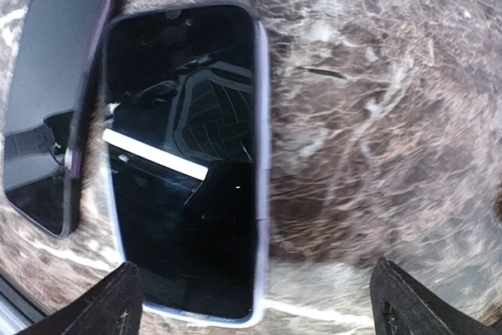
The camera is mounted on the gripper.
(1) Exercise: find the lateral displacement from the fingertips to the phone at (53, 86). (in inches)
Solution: Best guess: 4.3 inches left.
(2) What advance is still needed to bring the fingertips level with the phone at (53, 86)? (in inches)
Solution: 2.4 inches.
